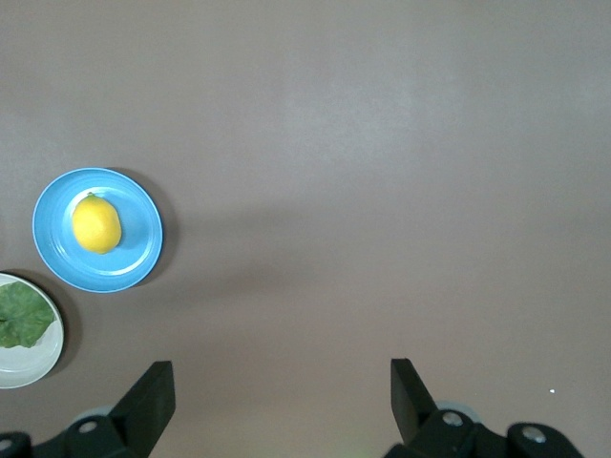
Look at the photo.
<question>Should someone behind the camera, looking the same way, grab the lemon with their left or right hand if they want to reach across their body?</question>
<answer>Right.</answer>
<question>Which is more likely to get stuck when fed through a small hole, the blue plate near (x=115, y=271) or the lemon?</question>
<answer>The blue plate.</answer>
